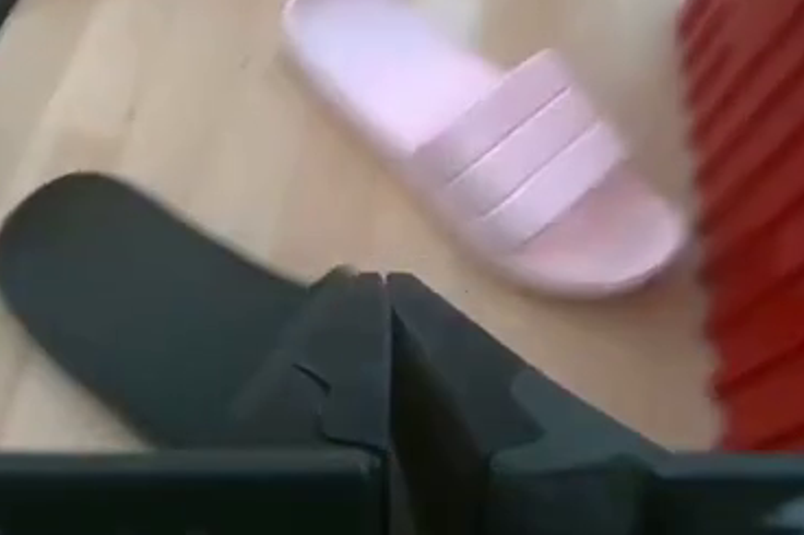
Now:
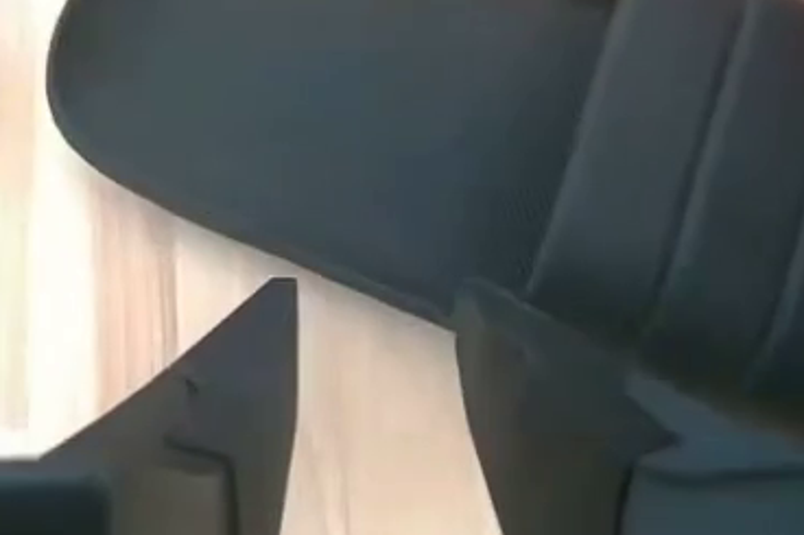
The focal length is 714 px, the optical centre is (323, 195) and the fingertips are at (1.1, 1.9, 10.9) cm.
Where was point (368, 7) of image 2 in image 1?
[197, 264]
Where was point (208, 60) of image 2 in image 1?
[96, 263]
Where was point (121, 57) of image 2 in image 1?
[45, 243]
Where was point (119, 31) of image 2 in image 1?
[50, 227]
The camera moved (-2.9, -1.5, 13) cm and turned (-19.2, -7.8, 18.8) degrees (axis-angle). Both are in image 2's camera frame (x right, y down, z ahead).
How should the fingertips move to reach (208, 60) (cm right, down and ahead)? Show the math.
In image 1: (96, 263)
Lens distortion: small, but the parallax is too slight for a reliable depth
Depth ≈ 19.4 cm
Right of the camera = (x - centre x) * depth / focal length = (208 - 323) * 19.4 / 714 = -3.1 cm
Down from the camera = (y - centre y) * depth / focal length = (60 - 195) * 19.4 / 714 = -3.7 cm
From the fingertips = (right, down, depth) - fingertips = (-3.1, -3.7, 19.4) - (1.1, 1.9, 10.9) = (-4.2, -5.6, 8.5) cm
Between the fingers? no
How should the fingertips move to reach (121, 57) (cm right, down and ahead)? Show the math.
In image 1: (45, 243)
Lens distortion: small, but the parallax is too slight for a reliable depth
Depth ≈ 19.5 cm
Right of the camera = (x - centre x) * depth / focal length = (121 - 323) * 19.5 / 714 = -5.5 cm
Down from the camera = (y - centre y) * depth / focal length = (57 - 195) * 19.5 / 714 = -3.8 cm
From the fingertips = (right, down, depth) - fingertips = (-5.5, -3.8, 19.5) - (1.1, 1.9, 10.9) = (-6.6, -5.7, 8.6) cm
Between the fingers? no
